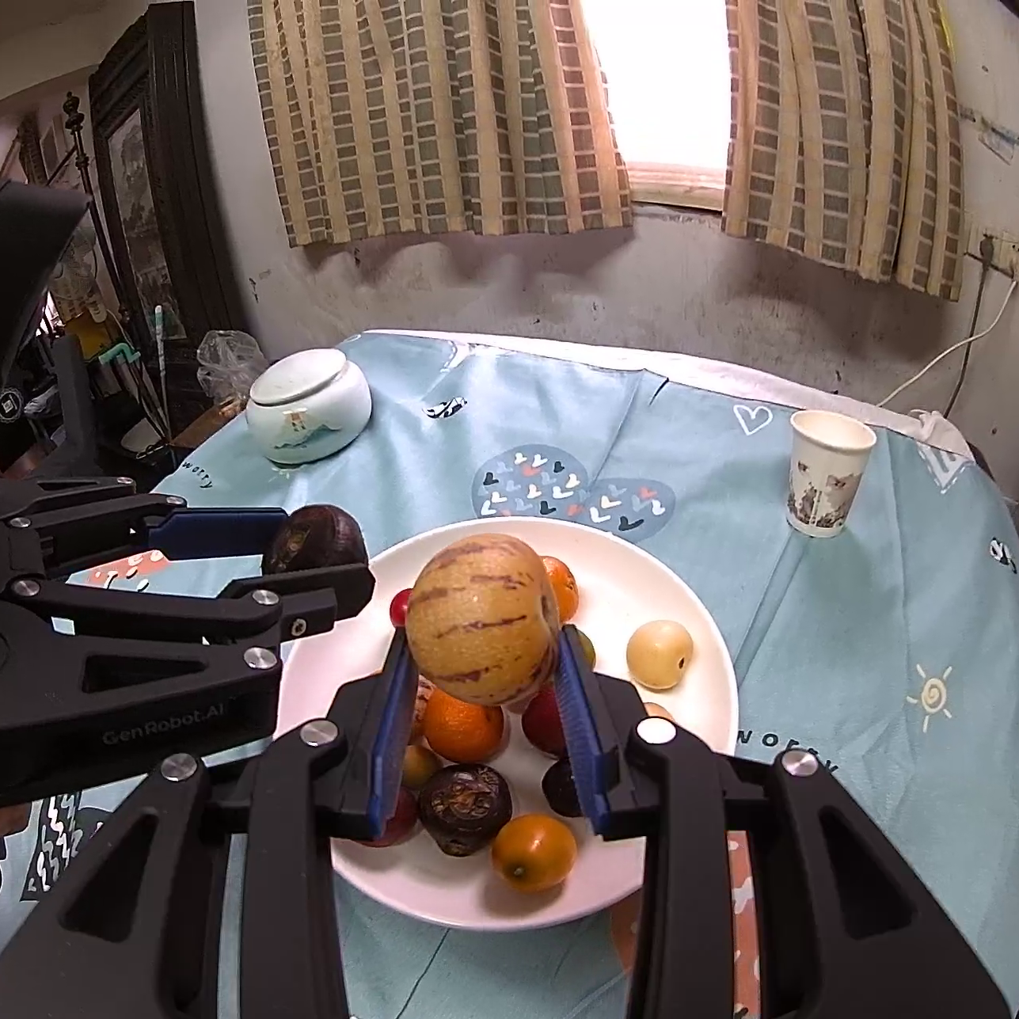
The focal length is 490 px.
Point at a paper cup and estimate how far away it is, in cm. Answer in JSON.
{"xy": [832, 448], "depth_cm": 27.3}
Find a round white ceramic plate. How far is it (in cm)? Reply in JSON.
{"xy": [625, 587], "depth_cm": 29.7}
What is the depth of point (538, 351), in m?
0.581
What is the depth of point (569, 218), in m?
0.762
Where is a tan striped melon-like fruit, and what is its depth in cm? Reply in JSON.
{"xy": [480, 623], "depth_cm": 9.6}
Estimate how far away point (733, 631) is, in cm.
27.7
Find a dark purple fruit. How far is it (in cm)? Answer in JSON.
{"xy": [466, 802], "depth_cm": 19.9}
